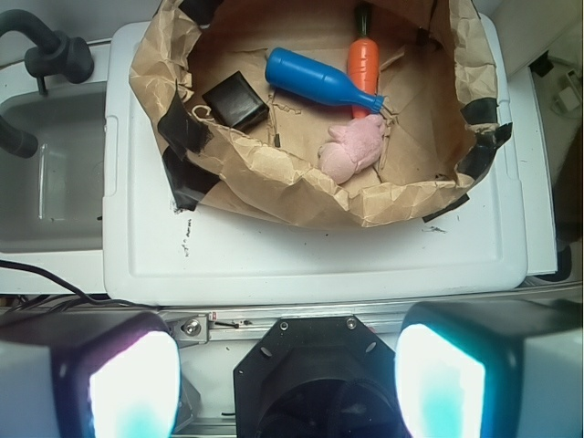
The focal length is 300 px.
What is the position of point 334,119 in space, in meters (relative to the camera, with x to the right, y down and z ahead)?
(0.057, -0.104, 0.298)

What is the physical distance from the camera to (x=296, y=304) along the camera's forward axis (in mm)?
299

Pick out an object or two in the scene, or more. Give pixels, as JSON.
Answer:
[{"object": "carrot", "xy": [363, 59]}, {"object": "white lid", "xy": [301, 255]}, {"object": "grey sink", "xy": [46, 182]}]

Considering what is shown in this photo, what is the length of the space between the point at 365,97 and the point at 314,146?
6.4cm

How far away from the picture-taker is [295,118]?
298 millimetres

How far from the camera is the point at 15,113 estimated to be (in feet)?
1.098

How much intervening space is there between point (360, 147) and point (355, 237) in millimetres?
87

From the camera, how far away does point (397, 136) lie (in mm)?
292

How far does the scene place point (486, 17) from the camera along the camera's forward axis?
1.006 ft

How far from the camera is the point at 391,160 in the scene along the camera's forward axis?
29.1 cm

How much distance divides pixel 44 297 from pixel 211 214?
0.216 metres

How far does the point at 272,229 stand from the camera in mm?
300

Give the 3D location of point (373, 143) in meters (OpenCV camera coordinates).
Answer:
(0.088, -0.073, 0.274)

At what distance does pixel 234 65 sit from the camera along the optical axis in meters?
0.302
